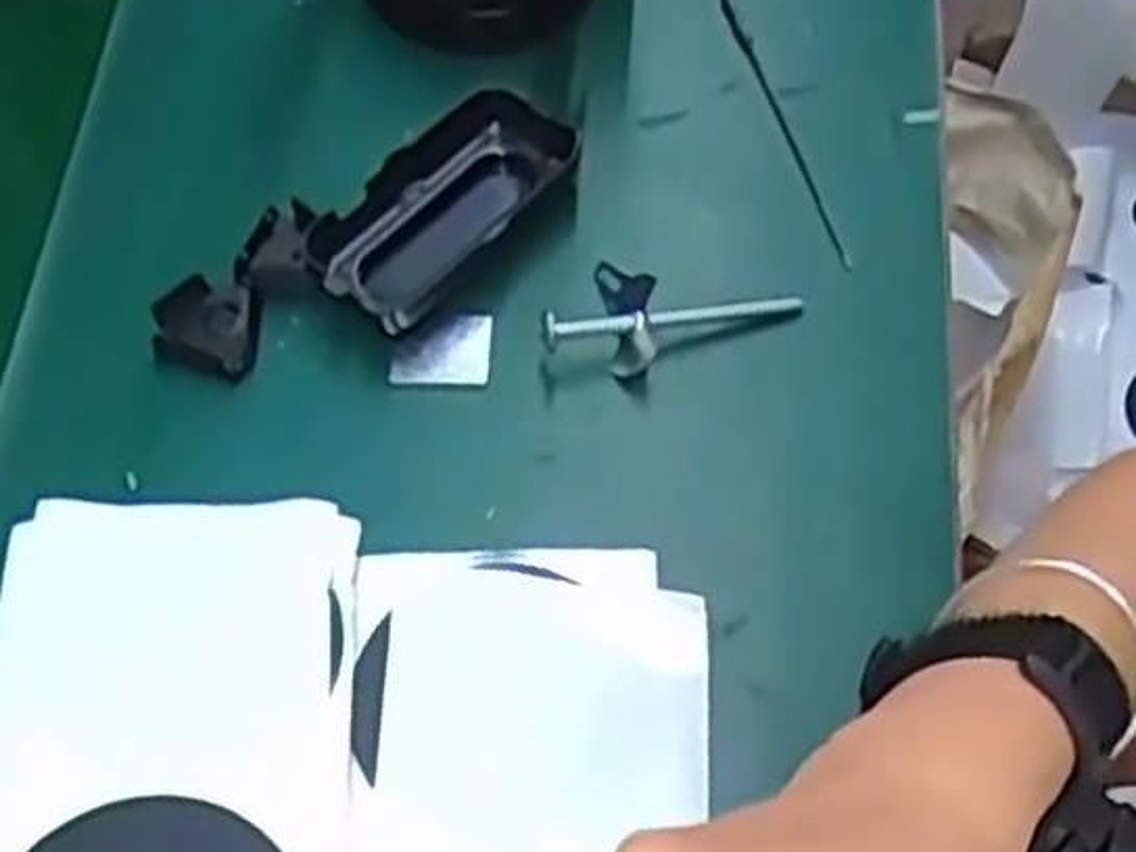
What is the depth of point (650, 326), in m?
0.514
